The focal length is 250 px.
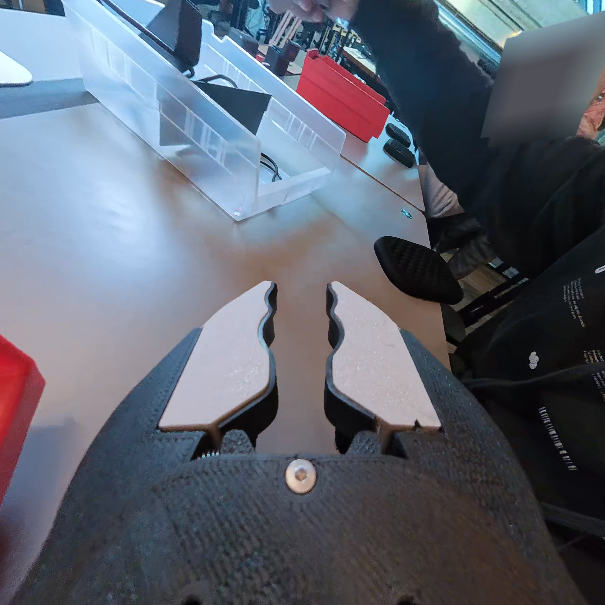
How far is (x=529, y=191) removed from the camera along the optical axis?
34.7 centimetres

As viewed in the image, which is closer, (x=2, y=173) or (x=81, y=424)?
(x=81, y=424)

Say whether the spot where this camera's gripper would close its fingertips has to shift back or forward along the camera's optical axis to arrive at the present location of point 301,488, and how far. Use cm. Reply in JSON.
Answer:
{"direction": "back", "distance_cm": 9.2}

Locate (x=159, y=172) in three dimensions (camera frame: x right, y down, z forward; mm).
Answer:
(-170, -154, 301)

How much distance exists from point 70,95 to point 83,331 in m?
0.328

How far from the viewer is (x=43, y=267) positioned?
0.610 feet

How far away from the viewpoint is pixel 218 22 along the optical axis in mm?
3392

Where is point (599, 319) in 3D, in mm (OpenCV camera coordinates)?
(295, 16, 252)

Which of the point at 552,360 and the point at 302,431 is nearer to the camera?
the point at 302,431

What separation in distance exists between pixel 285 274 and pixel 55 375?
210mm

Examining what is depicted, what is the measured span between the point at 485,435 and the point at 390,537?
0.116ft

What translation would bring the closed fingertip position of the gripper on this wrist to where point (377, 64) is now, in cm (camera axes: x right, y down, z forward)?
(10.2, -31.4, 20.0)

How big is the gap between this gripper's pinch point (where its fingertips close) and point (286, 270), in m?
0.163

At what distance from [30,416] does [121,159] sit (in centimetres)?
28.1

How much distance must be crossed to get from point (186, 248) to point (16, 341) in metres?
0.140

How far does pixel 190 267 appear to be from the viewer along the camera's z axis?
244mm

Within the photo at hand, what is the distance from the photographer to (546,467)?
0.763 ft

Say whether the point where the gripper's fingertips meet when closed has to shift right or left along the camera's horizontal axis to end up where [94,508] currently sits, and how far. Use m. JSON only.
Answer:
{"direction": "left", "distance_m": 0.039}

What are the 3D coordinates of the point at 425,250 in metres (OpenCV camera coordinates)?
(0.233, -0.098, 0.481)

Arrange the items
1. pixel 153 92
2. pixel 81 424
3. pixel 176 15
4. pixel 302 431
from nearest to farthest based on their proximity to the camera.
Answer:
pixel 81 424 → pixel 302 431 → pixel 176 15 → pixel 153 92

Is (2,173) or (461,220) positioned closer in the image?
(2,173)

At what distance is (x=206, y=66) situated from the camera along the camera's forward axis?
42.2cm

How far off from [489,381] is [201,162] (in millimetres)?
420

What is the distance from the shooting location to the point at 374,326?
0.312 feet

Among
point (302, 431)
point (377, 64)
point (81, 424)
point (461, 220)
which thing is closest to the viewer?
point (81, 424)

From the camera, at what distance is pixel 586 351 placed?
25.4cm

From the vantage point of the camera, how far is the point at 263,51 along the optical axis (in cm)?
89.4
